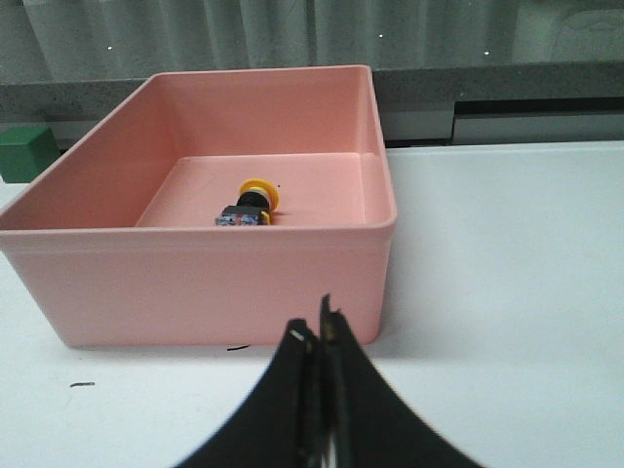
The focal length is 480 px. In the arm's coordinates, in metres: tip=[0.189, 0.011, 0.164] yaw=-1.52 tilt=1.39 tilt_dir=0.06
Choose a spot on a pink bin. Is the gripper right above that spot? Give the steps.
Pink bin: pixel (194, 264)
Where the gripper would land: below the picture
Offset right in the picture ~ -0.076 m
Offset up in the picture ~ 0.144 m
Picture right, in the arm's axes = (cos(yaw), sin(yaw)) = (cos(-1.52), sin(-1.52)) = (0.051, -0.999)
Picture up, in the arm's axes = (-sin(yaw), cos(yaw)) = (0.999, 0.051)
Move = offset right * picture right + offset up * picture up = -0.076 * (0.051, -0.999) + 0.144 * (0.999, 0.051) = (0.140, 0.083) m
New position = tip + move = (0.189, 0.011) + (0.140, 0.083) = (0.329, 0.094) m
Length of the move = sqrt(0.140**2 + 0.083**2) = 0.163 m
Lined up (within 0.02 m)? 0.163 >= 0.02, so no
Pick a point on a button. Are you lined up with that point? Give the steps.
Button: pixel (250, 203)
Where the gripper would land: below the picture
Offset right in the picture ~ -0.064 m
Offset up in the picture ~ 0.289 m
Picture right, in the arm's axes = (cos(yaw), sin(yaw)) = (cos(-1.52), sin(-1.52)) = (0.051, -0.999)
Picture up, in the arm's axes = (-sin(yaw), cos(yaw)) = (0.999, 0.051)
Move = offset right * picture right + offset up * picture up = -0.064 * (0.051, -0.999) + 0.289 * (0.999, 0.051) = (0.285, 0.079) m
New position = tip + move = (0.189, 0.011) + (0.285, 0.079) = (0.474, 0.090) m
Length of the move = sqrt(0.285**2 + 0.079**2) = 0.296 m
Lined up (within 0.02 m)? 0.296 >= 0.02, so no
